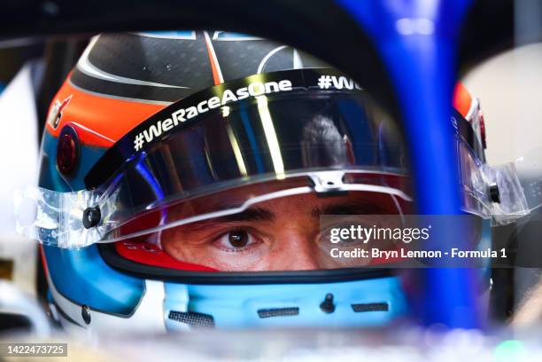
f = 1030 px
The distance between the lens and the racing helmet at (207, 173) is 56 cm.
